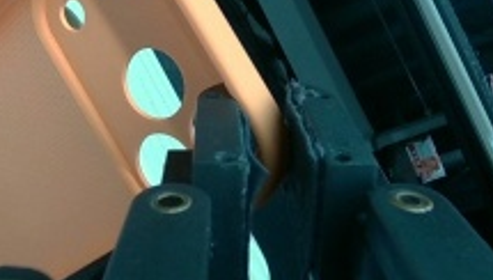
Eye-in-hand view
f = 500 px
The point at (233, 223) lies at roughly 0.08 meters from the camera.
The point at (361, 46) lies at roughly 1.76 meters from the camera.
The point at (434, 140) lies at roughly 1.76 meters from the camera.
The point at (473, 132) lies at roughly 0.95 meters from the camera.
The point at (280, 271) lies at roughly 0.84 meters from the camera.
